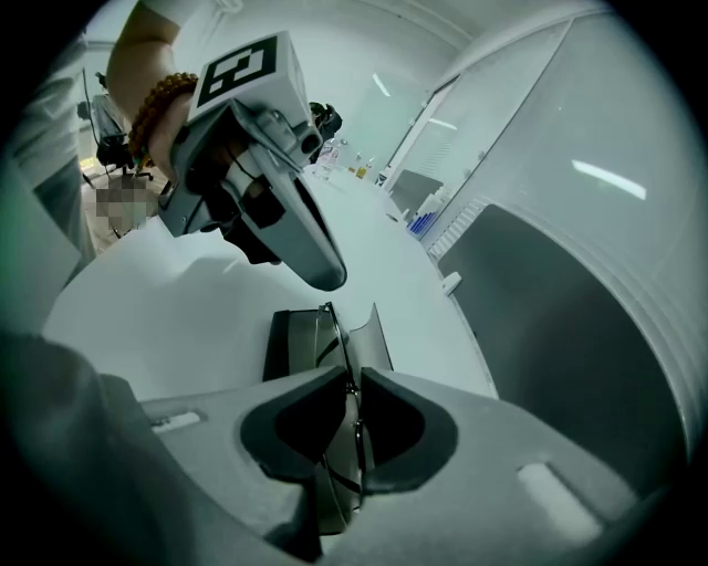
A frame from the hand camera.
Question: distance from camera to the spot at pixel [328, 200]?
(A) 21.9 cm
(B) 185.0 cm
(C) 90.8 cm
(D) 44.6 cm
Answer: D

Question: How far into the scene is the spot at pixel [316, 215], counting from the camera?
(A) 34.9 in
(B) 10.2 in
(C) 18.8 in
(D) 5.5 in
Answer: D

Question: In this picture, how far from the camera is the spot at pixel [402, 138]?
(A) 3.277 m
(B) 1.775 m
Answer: B

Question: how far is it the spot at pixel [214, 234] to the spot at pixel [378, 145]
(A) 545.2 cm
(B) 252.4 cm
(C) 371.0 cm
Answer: B

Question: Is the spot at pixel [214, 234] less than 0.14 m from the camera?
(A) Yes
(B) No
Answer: B

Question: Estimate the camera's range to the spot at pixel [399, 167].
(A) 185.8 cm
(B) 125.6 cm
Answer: B

